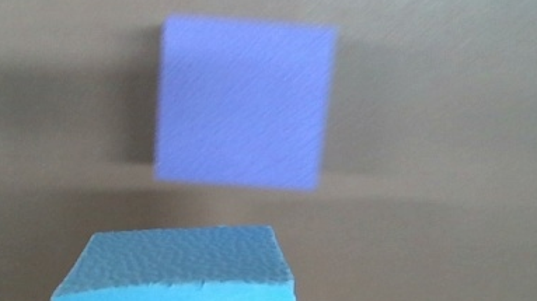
[request] Please tell me the depth of the purple block as seen from the camera.
[reply] The purple block is at a depth of 19.2 cm.
[request] Grasp planning: width of the purple block?
[reply] From the image, the width of the purple block is estimated at 6.0 cm.
